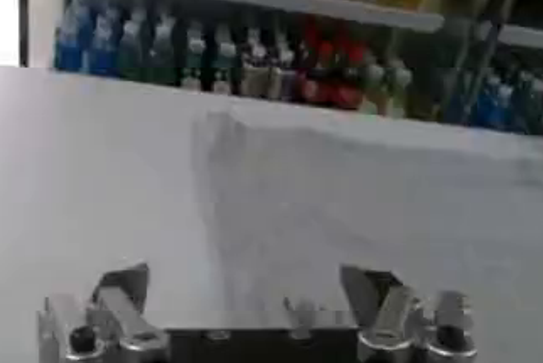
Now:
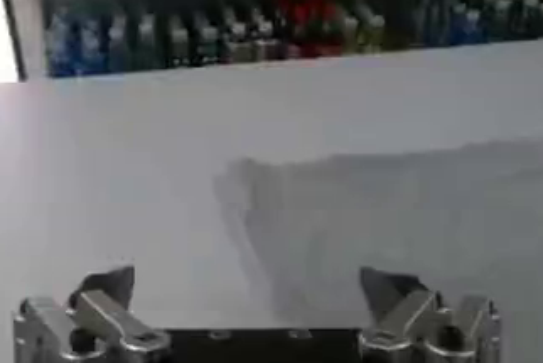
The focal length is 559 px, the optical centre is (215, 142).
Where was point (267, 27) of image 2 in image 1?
[288, 57]
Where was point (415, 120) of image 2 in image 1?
[412, 208]
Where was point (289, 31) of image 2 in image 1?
[310, 65]
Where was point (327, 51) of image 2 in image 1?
[347, 95]
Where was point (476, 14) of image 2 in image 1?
[509, 90]
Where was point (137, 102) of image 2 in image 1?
[100, 113]
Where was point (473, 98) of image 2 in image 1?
[485, 195]
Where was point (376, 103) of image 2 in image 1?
[372, 176]
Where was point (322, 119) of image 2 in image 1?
[304, 181]
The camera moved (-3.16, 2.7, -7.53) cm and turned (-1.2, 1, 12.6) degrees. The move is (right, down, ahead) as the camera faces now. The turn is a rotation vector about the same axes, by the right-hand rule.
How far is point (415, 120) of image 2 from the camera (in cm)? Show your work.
In image 1: (412, 208)
Lens distortion: small
Without the rotation = (412, 208) rotated by (1.2, -1, -12.6) degrees = (409, 153)
Disparity in y = 153 − 120 = 33 px
Pixels from centre = 153 − 142 = 11 px
Depth = (focal length × move down − pixels from centre × move ahead) / disparity = (559 × 2.7 − 11 × (-7.53)) / 33 = (1509.3 − (-82.83)) / 33 = 1592.13 / 33 = 48.2 cm
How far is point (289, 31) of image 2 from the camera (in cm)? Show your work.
In image 1: (310, 65)
Lens distortion: small
Without the rotation = (310, 65) rotated by (1.2, -1, -12.6) degrees = (280, 35)
Disparity in x = 280 − 289 = -9 px, too small to triangulate
Depth by eye ≈ 138.5 cm
